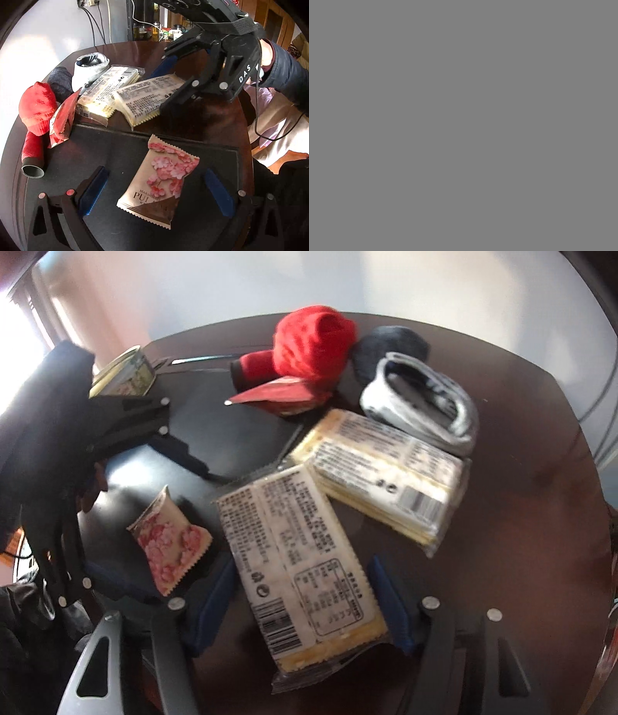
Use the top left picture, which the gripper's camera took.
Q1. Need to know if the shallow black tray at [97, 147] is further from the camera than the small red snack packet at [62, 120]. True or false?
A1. True.

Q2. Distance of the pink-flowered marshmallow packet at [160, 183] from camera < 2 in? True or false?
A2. False.

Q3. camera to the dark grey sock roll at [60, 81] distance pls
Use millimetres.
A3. Around 128 mm.

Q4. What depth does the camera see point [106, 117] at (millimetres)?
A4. Around 139 mm.

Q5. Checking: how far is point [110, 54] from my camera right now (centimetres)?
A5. Around 26.0 cm.

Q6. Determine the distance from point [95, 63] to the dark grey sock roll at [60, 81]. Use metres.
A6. Around 0.068 m.

